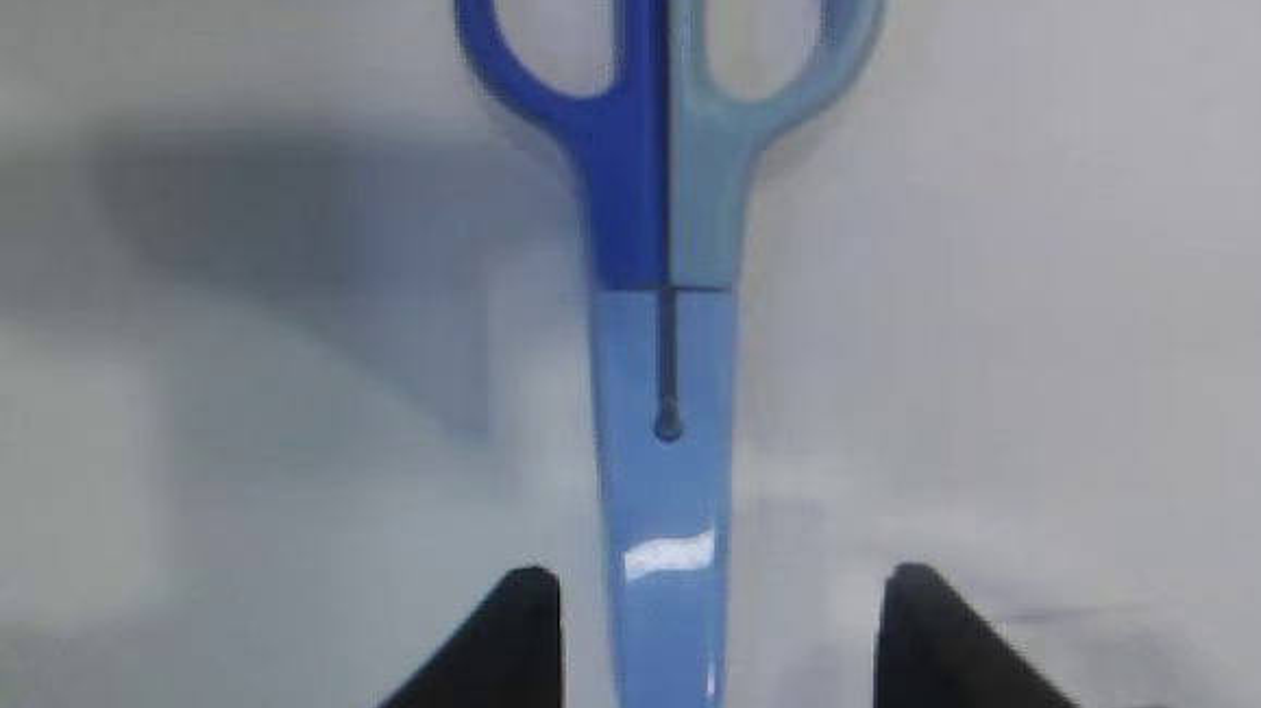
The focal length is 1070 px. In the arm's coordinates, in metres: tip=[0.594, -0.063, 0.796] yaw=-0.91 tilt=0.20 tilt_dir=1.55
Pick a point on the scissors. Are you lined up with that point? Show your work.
Scissors: at (665, 308)
Spot straight below the gripper: (748, 532)
Error right in the picture ≈ -0.010 m
Error up in the picture ≈ 0.032 m
Picture right, in the arm's axes = (cos(yaw), sin(yaw)) = (cos(-0.91), sin(-0.91)) = (0.614, -0.790)
Picture up, in the arm's axes = (-sin(yaw), cos(yaw)) = (0.790, 0.614)
Move = error right × picture right + error up × picture up = -0.010 × (0.614, -0.790) + 0.032 × (0.790, 0.614) = (0.019, 0.028) m
Target = tip + move = (0.594, -0.063) + (0.019, 0.028) = (0.613, -0.035) m
Distance to move = √(0.019² + 0.028²) = 0.034 m
Lined up (within 0.02 m)? 0.034 ≥ 0.02, so no
